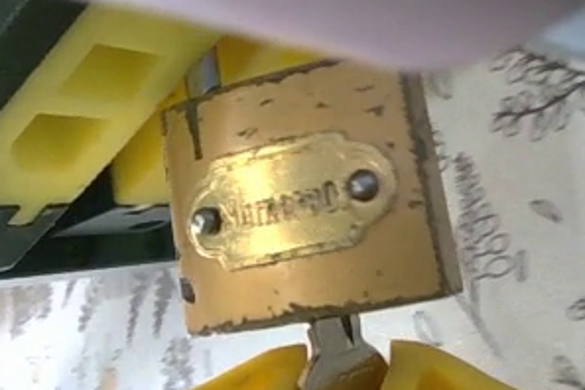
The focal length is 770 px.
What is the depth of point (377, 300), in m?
0.077
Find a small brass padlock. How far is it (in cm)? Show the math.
Pixel: (310, 205)
Opposite edges: (173, 216), (437, 170)
Apparent span = √((437 − 173)² + (216 − 170)²) = 268 px
Real span ≈ 2.9 cm
Distance = focal length × real span ÷ apparent span = 770 × 2.9 ÷ 268 = 8.3 cm
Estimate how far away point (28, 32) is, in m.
0.070
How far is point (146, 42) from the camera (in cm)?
8.0
